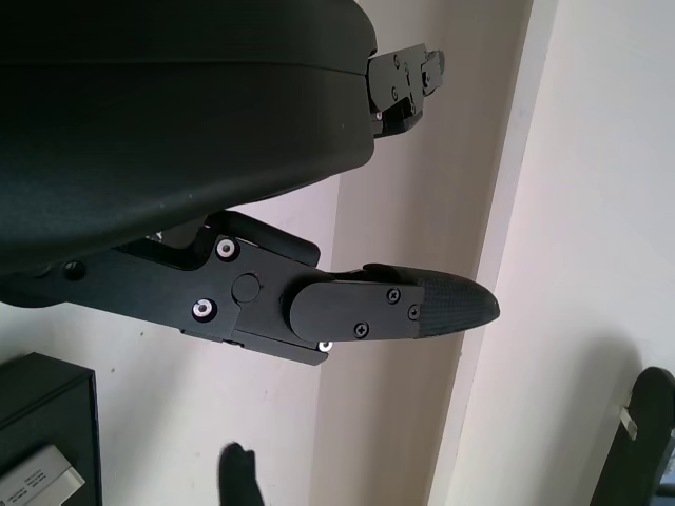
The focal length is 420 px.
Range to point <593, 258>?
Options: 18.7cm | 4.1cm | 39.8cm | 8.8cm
39.8cm

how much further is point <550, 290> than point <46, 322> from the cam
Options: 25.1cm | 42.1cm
25.1cm

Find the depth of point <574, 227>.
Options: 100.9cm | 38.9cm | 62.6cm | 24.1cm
38.9cm

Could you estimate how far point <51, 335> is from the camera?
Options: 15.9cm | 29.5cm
15.9cm

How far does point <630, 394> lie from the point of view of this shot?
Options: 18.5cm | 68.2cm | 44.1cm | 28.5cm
44.1cm

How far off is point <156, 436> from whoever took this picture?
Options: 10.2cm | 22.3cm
22.3cm

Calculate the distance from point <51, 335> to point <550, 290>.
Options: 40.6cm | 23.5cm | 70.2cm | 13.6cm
40.6cm

